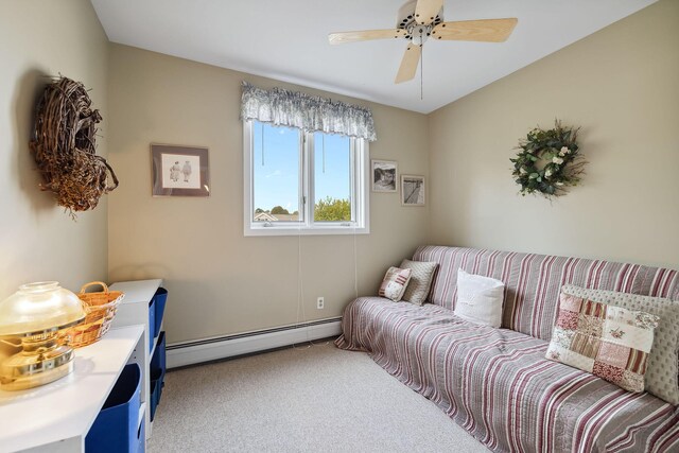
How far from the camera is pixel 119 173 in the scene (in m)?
2.15

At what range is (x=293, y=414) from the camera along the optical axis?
1.81 m

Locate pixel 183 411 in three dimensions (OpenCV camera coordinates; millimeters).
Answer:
(-1021, 1205, 1828)

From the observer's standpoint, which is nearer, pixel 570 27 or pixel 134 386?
pixel 134 386

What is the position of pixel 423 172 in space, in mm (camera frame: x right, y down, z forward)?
(1064, -683, 3535)

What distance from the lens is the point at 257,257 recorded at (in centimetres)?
262

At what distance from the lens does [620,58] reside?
76.5 inches

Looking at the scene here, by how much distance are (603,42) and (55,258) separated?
11.9ft

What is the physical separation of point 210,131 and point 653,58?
3.21 m

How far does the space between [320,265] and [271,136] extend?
4.55 feet

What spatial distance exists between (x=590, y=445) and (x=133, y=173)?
123 inches

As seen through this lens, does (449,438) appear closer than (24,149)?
No

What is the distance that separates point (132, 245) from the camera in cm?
218

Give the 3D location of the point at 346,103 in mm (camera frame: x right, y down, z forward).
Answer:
(74, -1315, 2992)

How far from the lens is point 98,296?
1446 mm

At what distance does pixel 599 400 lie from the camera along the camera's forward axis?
1276 mm

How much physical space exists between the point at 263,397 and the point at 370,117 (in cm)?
279

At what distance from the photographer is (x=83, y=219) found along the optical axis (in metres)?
1.66

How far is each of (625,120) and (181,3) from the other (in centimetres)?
305

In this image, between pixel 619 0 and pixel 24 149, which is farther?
pixel 619 0

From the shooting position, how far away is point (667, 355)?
4.45 feet

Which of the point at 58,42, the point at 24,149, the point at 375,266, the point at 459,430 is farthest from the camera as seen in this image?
the point at 375,266

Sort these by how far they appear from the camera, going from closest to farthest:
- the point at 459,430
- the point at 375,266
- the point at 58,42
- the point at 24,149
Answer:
the point at 24,149 → the point at 58,42 → the point at 459,430 → the point at 375,266
